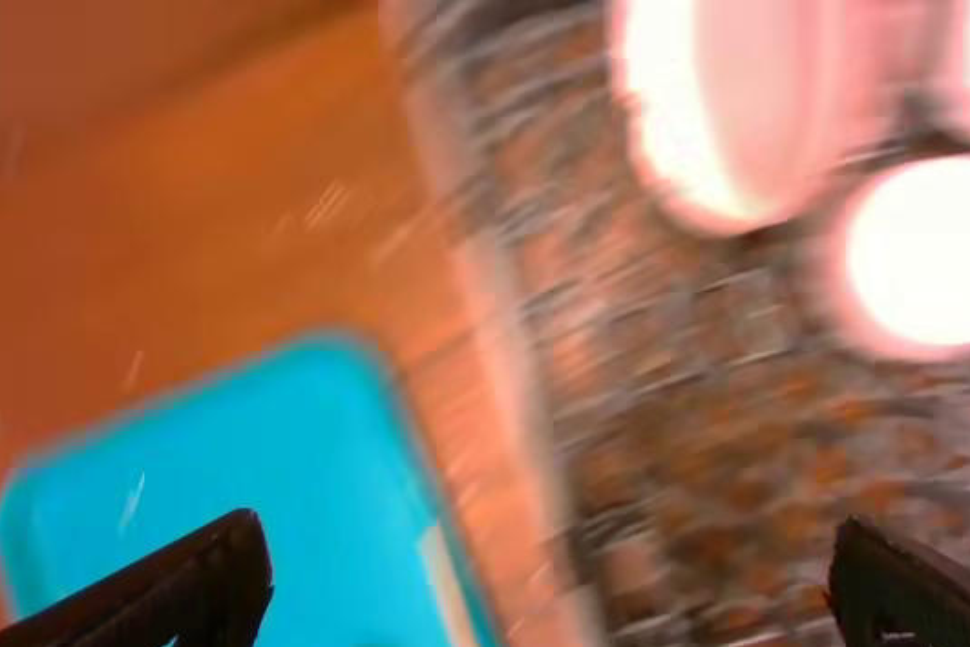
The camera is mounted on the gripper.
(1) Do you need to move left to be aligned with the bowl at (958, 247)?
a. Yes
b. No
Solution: b. No
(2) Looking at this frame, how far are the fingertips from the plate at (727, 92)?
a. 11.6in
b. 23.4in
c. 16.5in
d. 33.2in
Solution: a. 11.6in
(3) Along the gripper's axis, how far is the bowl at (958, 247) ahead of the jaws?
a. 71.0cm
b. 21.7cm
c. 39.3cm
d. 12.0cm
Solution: b. 21.7cm
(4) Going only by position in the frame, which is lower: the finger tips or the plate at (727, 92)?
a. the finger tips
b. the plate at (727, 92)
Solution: a. the finger tips
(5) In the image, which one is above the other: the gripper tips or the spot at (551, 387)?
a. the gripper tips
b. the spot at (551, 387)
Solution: b. the spot at (551, 387)
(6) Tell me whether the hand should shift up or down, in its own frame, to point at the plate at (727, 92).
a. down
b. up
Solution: b. up
